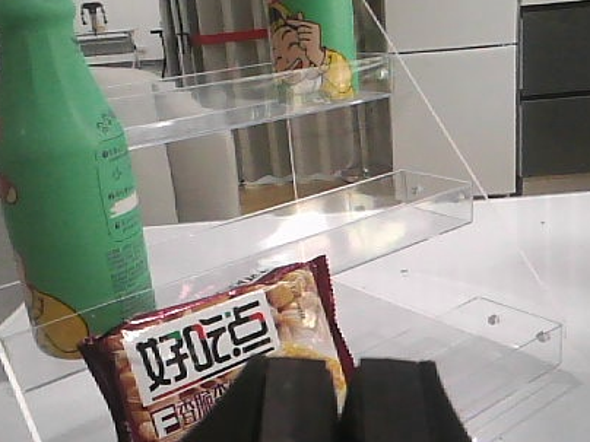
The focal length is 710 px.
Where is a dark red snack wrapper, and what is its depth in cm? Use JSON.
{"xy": [161, 368], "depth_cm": 34.1}
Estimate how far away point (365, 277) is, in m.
0.716
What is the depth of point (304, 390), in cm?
10.5
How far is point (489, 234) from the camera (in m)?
0.810
